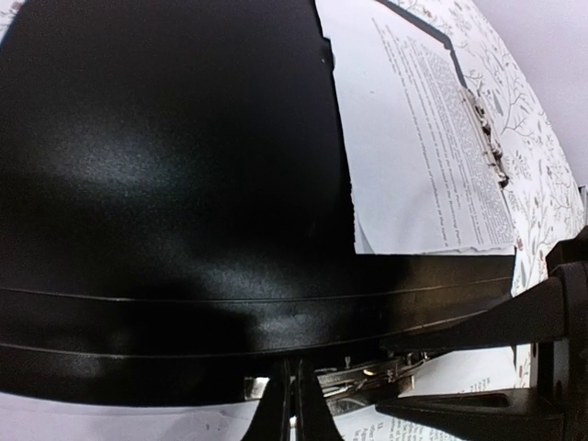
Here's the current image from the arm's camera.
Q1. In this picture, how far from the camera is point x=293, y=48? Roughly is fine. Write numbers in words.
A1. Fifteen centimetres.

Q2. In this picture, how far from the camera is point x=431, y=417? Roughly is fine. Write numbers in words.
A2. Ten centimetres.

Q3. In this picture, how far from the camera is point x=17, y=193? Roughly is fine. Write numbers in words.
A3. Eight centimetres.

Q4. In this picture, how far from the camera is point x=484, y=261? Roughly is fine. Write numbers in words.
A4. Nineteen centimetres.

